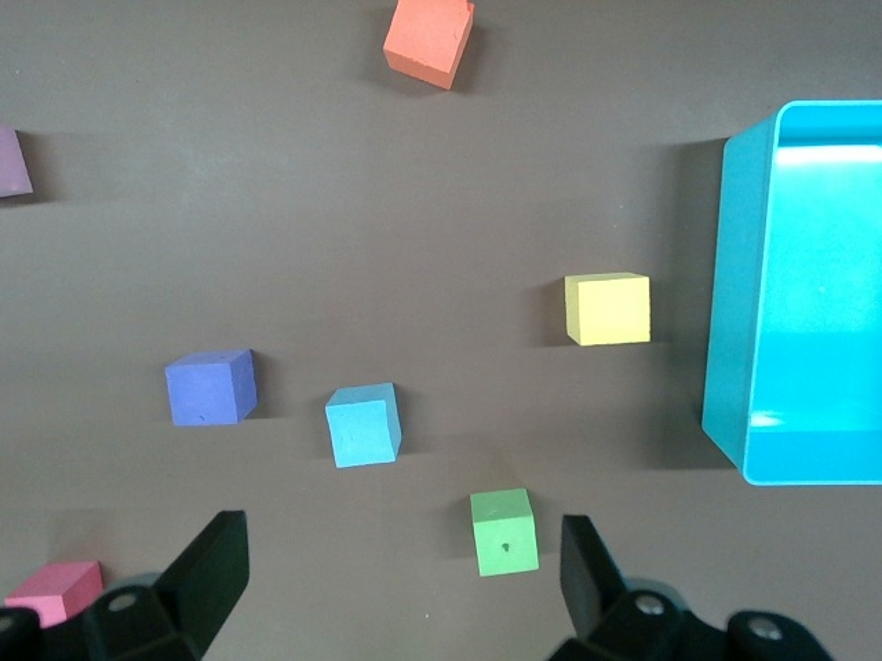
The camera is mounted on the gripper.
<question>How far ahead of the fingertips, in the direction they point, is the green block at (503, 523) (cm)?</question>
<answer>About 34.1 cm</answer>
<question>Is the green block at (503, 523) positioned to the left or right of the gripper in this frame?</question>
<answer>Right</answer>
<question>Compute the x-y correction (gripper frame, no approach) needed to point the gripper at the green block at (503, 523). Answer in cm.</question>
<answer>7.2 cm right, 16.9 cm down</answer>
